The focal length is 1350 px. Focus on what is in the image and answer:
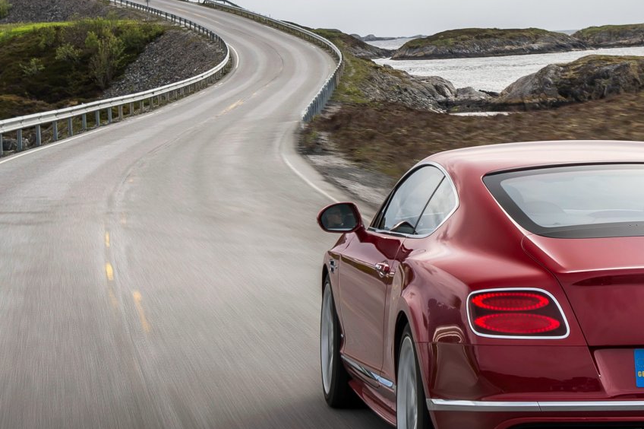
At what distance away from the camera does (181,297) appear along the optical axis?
38.2ft

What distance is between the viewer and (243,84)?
6591 cm

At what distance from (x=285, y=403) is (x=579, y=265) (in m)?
2.90

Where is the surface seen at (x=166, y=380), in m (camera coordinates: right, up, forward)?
(-0.92, -0.99, 8.23)

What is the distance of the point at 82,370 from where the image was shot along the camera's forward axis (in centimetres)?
868

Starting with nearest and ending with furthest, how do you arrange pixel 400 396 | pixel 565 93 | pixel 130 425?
pixel 400 396
pixel 130 425
pixel 565 93

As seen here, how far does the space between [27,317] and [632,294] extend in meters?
6.88

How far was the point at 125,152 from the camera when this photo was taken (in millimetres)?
33148

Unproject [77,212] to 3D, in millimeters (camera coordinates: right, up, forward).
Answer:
(-3480, 33, 19782)

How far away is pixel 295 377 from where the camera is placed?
27.2 ft

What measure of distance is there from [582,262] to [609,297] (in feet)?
0.63

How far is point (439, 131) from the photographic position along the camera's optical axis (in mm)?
34013

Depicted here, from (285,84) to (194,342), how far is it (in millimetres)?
55499

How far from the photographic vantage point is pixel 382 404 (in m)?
6.42

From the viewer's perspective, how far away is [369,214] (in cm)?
1925

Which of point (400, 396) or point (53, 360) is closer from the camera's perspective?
point (400, 396)

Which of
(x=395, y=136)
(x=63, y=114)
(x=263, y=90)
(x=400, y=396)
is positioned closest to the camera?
(x=400, y=396)

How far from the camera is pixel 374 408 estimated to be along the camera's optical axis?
658 centimetres

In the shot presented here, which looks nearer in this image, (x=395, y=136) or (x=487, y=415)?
(x=487, y=415)

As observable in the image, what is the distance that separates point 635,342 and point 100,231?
42.4 ft

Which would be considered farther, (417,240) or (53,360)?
(53,360)

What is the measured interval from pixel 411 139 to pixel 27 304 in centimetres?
2190

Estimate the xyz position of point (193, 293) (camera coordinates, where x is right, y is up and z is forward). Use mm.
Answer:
(-1097, -679, 11786)
